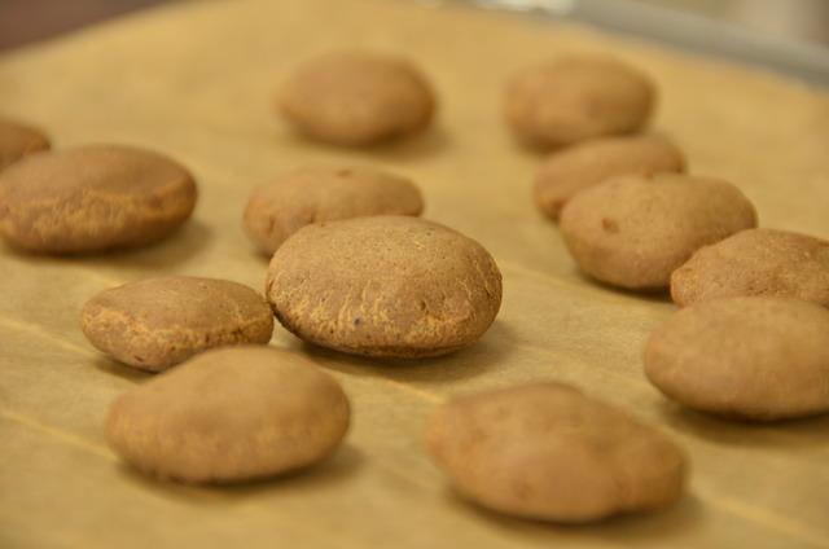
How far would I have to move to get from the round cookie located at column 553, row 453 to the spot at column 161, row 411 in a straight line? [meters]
0.064 meters
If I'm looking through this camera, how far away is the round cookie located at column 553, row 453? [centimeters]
34.2 centimeters
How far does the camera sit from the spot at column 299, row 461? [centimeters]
35.5 centimeters
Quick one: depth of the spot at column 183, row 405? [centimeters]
35.4 centimeters
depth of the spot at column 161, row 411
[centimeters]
35.5 centimeters
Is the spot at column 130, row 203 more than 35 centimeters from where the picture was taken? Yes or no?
yes
